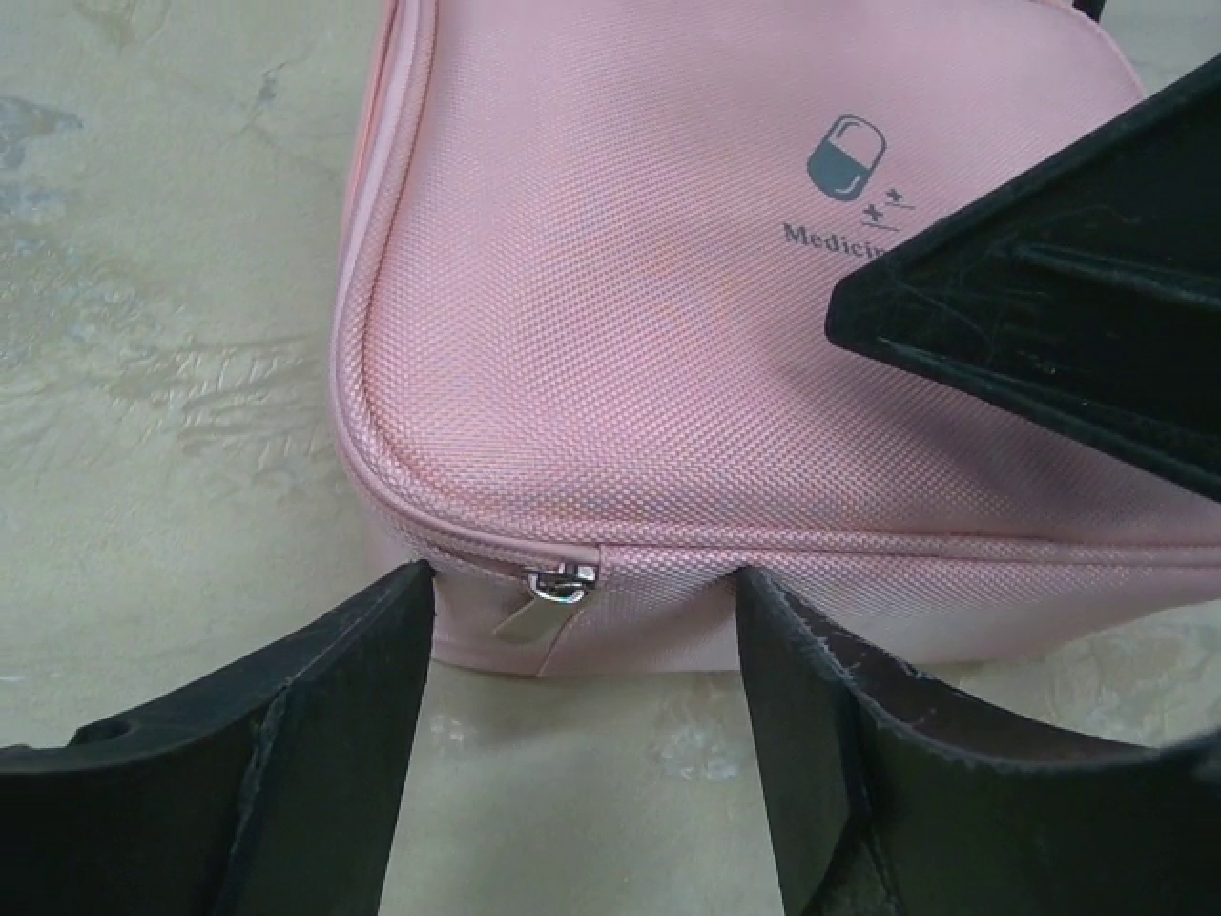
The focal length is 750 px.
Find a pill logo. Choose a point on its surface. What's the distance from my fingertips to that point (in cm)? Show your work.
Where the fingertips would meet: pixel (581, 587), depth ≈ 14.8 cm
Pill logo: pixel (846, 157), depth ≈ 20.1 cm
Ahead = object depth - fingertip depth = 20.1 - 14.8 = 5.3 cm
Right of the fingertips ≈ 6.9 cm
Down from the fingertips ≈ -10.8 cm
Total distance = √(ahead² + right² + down²) = √(5.3² + 6.9² + (-10.8)²) = 13.9 cm
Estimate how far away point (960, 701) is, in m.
0.083
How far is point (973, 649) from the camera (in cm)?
20.9
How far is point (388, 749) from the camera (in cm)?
11.8
